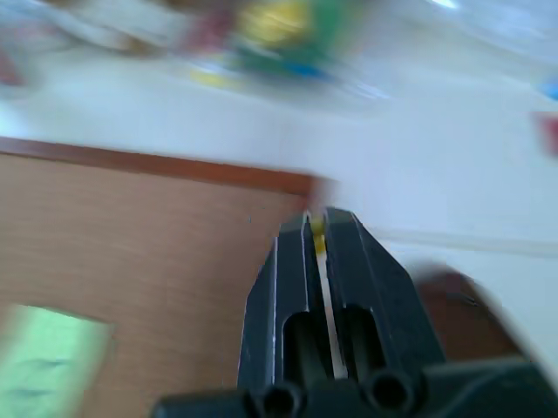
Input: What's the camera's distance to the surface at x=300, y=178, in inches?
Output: Roughly 10.0 in from the viewpoint.
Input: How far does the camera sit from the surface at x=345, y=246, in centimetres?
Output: Maybe 7.5 cm.
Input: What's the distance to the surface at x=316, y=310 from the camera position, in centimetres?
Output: Close to 6.7 cm.
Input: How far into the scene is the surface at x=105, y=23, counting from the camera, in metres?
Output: 0.313 m from the camera.
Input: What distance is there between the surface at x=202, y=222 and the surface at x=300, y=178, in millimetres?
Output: ~78 mm
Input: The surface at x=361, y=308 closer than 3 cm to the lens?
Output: No
